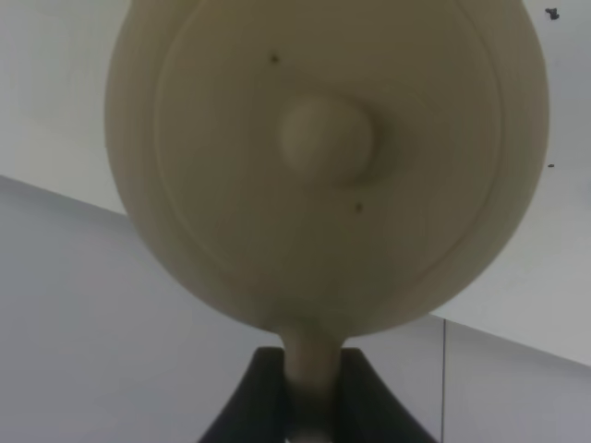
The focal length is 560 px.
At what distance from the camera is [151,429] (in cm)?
40.9

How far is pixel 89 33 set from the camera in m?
0.26

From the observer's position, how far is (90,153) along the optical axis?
1.068ft

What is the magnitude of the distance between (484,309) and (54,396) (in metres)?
0.30

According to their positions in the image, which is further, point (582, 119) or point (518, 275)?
point (518, 275)

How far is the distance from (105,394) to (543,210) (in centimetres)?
31.0

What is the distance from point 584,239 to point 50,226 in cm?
32.3

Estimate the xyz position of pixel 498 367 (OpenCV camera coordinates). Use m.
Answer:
(0.148, 0.108, 0.411)

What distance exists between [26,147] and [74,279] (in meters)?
0.10

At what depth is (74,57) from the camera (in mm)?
273

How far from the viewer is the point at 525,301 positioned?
0.37 metres

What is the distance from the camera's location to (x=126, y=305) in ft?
1.28

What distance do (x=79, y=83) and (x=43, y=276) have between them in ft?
0.49

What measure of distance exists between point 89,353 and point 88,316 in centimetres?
2.7

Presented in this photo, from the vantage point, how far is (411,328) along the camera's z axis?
41.2 cm

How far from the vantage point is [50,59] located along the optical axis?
277mm

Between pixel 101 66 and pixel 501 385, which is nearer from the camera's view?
pixel 101 66

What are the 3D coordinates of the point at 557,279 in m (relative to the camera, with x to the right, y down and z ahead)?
(0.159, 0.037, 0.343)

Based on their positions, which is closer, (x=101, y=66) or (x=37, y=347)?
(x=101, y=66)

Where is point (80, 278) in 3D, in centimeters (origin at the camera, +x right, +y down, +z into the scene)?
(-14.3, 4.0, 38.0)

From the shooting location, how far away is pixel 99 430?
1.312 ft
